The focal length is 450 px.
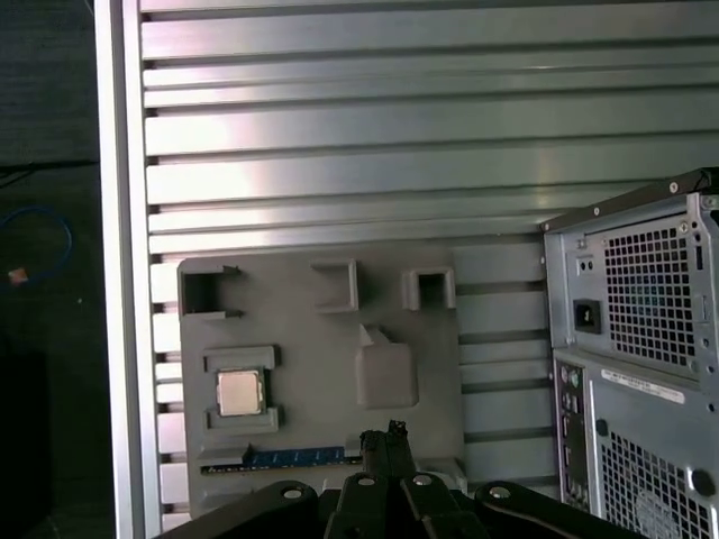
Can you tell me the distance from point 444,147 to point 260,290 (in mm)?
190

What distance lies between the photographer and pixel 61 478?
118.4cm

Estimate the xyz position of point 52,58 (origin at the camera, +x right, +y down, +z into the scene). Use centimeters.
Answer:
(-85.7, -60.9, 123.4)

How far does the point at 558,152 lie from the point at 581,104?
0.148ft

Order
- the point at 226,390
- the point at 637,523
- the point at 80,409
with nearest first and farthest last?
the point at 637,523, the point at 226,390, the point at 80,409

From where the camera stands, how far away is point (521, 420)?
0.361 metres

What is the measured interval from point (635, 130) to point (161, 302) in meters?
0.418

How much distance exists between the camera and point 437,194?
365 mm

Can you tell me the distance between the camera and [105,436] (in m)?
1.189

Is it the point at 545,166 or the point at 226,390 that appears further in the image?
the point at 545,166

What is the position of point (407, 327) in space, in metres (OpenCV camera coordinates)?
(0.039, 0.041, 0.354)

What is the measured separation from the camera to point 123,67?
0.368m

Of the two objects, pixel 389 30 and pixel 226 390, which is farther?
pixel 389 30

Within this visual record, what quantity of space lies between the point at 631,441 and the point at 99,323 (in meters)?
1.280

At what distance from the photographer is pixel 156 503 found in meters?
0.352

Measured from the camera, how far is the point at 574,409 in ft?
1.069

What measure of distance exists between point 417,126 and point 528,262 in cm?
14.4

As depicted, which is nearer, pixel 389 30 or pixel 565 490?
pixel 565 490

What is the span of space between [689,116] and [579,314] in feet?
0.670

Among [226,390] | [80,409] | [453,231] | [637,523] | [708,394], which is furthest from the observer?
[80,409]

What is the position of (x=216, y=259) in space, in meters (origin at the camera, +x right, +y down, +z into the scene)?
(-0.113, -0.013, 0.355)

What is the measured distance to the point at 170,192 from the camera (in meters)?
0.360

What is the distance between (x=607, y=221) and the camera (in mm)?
284
